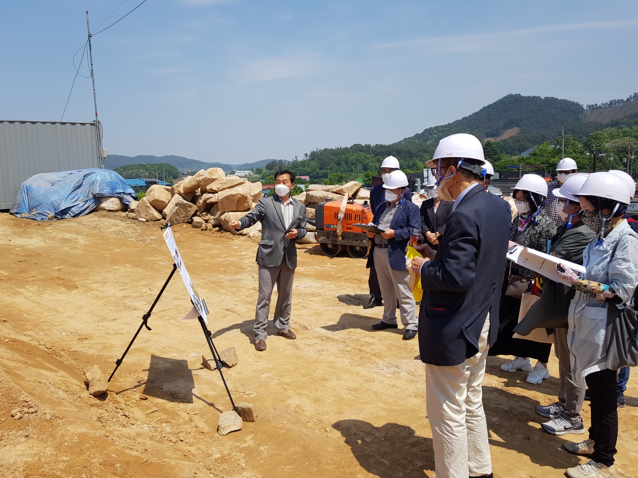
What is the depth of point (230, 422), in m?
4.121
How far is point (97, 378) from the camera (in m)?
4.633
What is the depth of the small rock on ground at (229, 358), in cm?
548.0
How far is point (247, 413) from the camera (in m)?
4.277
